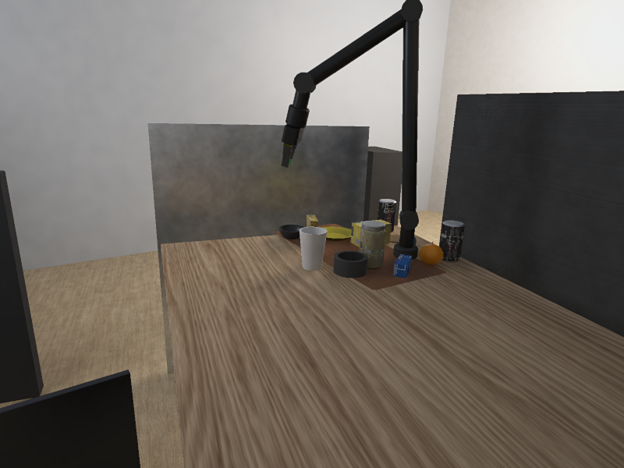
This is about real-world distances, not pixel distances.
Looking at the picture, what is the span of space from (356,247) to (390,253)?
0.382ft

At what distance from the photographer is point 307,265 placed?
1.228 meters

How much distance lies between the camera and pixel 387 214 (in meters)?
1.600

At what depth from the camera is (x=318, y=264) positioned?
4.033ft

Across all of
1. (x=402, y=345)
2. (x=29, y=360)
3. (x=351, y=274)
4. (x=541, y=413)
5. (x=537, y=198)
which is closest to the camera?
(x=541, y=413)

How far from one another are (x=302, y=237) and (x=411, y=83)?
0.540 meters

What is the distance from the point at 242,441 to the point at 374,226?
0.746 metres

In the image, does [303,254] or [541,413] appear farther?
[303,254]

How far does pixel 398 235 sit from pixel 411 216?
29.4 cm

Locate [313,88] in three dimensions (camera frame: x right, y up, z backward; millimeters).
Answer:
(6, 429, -1247)

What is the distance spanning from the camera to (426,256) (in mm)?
1275

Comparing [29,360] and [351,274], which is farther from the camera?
[29,360]

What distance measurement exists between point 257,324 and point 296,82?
0.703 m

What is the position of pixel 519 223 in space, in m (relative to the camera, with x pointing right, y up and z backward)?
(0.708, 0.036, -1.438)

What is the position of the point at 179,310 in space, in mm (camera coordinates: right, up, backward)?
(-303, -176, -969)

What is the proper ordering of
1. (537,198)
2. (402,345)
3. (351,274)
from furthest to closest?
(537,198), (351,274), (402,345)

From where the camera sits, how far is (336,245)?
1.462 metres

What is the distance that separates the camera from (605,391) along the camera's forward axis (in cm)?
73.2

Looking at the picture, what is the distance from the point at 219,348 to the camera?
2.707ft

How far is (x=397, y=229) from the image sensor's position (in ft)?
5.502

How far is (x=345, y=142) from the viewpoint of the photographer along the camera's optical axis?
1.894m

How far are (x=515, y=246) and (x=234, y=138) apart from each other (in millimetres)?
1138
